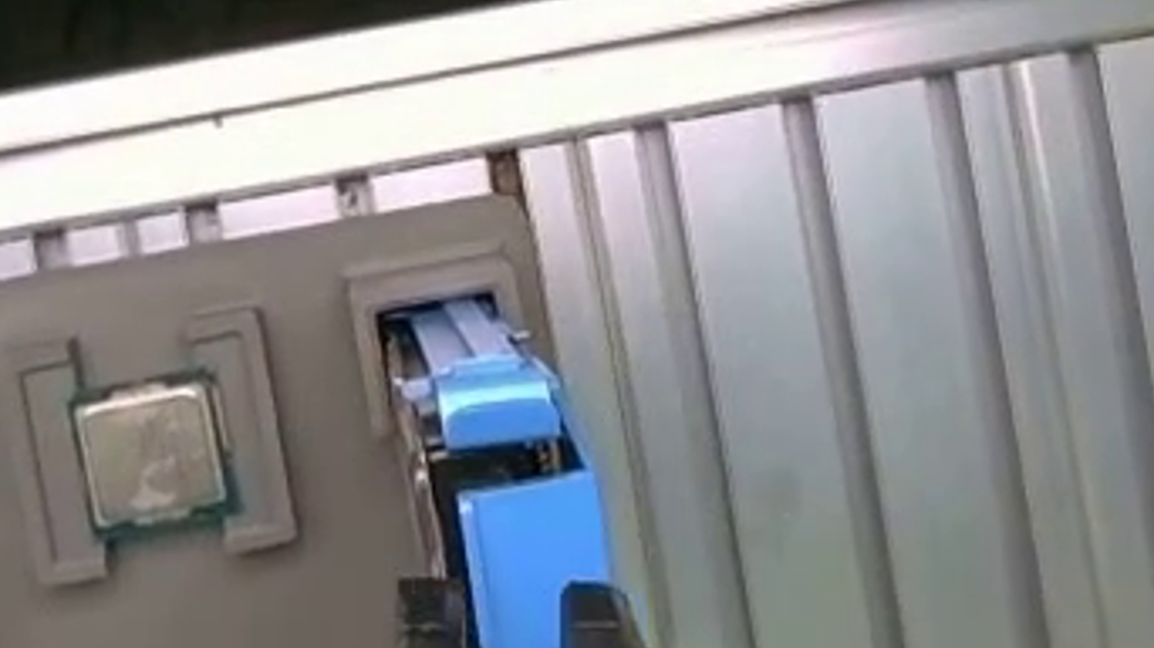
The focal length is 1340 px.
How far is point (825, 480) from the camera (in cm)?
35.6
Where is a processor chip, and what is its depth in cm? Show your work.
Location: (150, 437)
Edge pixels: (139, 385), (164, 524)
Size in pixels = sqrt((164 - 139)^2 + (524 - 385)^2) = 141 px
Real size: about 3.5 cm
Depth = focal length * real size / size in pixels = 1340 * 3.5 / 141 = 33.3 cm
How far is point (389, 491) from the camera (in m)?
0.34
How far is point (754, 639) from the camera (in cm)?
35.5
